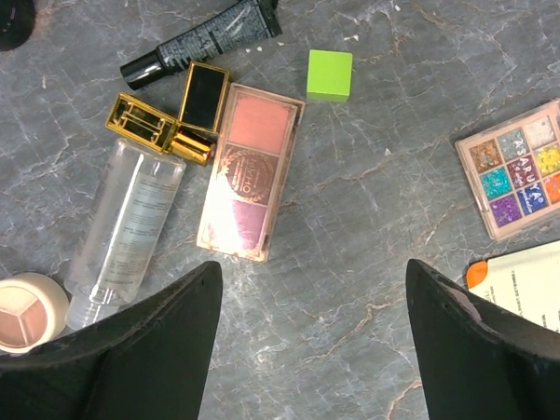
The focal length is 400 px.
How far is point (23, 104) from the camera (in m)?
0.25
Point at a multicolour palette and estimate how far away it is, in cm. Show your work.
Position in the image: (526, 171)
Edges: (507, 122), (547, 218)
Span in pixels = sqrt((547 - 507)^2 + (218 - 122)^2) = 104 px
True span ≈ 6.9 cm
Distance = focal length * true span / span in pixels = 400 * 6.9 / 104 = 26.5 cm
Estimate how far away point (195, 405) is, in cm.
11.5
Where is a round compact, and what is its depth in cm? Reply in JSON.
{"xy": [21, 304], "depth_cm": 25.3}
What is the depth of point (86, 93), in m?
0.25
